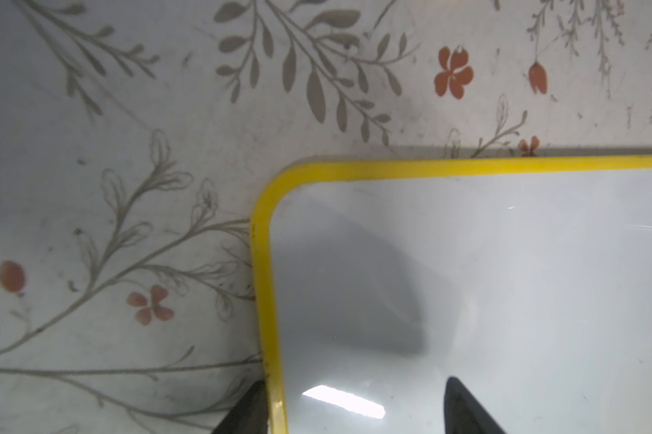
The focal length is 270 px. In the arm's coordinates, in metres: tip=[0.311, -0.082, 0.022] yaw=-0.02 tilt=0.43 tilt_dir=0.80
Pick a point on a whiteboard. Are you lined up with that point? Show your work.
Whiteboard: pixel (524, 284)
Where the gripper would land: (346, 375)
Gap right in the image: about 0.081 m
Gap up in the image: about 0.028 m
Image right, in the arm's axes = (cos(yaw), sin(yaw)) = (cos(-0.02), sin(-0.02)) = (1.000, -0.020)
Image up, in the arm's axes = (-sin(yaw), cos(yaw)) = (0.020, 1.000)
Move = gap right * image right + gap up * image up = 0.081 * (1.000, -0.020) + 0.028 * (0.020, 1.000) = (0.082, 0.026) m
Goal = tip + move = (0.311, -0.082) + (0.082, 0.026) = (0.393, -0.056) m
Distance to move = sqrt(0.082^2 + 0.026^2) = 0.086 m
Lined up (within 0.02 m)? 0.086 >= 0.02, so no
